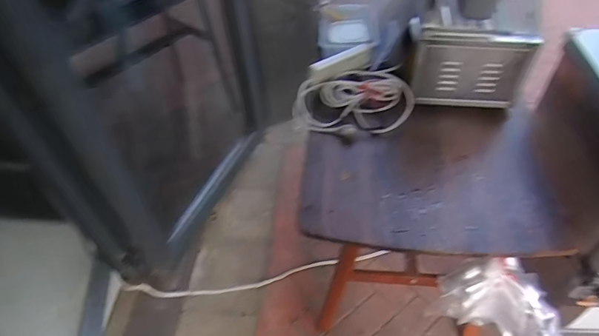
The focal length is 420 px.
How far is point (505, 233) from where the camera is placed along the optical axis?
2.942 feet

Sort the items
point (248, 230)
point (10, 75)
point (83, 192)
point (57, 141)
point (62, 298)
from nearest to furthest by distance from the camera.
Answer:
point (10, 75) < point (57, 141) < point (83, 192) < point (62, 298) < point (248, 230)

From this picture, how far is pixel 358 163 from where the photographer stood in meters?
1.032

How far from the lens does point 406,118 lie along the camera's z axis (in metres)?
1.101

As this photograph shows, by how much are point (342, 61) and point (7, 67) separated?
31.32 inches

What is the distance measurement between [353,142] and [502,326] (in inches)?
24.01

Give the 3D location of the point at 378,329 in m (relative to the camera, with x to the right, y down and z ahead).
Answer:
(0.280, 0.574, 1.484)

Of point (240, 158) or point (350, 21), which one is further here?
point (240, 158)

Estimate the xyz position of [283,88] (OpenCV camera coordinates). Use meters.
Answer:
(-0.075, -0.375, 1.969)

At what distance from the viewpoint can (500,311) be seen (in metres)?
1.040

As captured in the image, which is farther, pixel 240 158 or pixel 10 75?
pixel 240 158

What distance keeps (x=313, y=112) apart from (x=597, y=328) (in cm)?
114.8

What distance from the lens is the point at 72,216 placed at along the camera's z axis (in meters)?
1.265

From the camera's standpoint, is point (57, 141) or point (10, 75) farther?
point (57, 141)

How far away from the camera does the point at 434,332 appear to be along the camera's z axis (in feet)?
4.792

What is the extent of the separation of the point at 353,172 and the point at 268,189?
96.4 cm

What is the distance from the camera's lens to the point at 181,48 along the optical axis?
222.4 centimetres

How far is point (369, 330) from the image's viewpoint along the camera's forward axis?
1.479 meters

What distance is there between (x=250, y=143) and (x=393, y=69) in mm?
885

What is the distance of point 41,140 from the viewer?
1027 millimetres

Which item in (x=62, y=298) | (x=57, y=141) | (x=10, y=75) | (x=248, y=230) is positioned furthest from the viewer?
(x=248, y=230)

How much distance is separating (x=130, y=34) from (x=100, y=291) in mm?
1174

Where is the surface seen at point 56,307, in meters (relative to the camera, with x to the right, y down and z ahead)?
(-0.738, 0.425, 1.272)
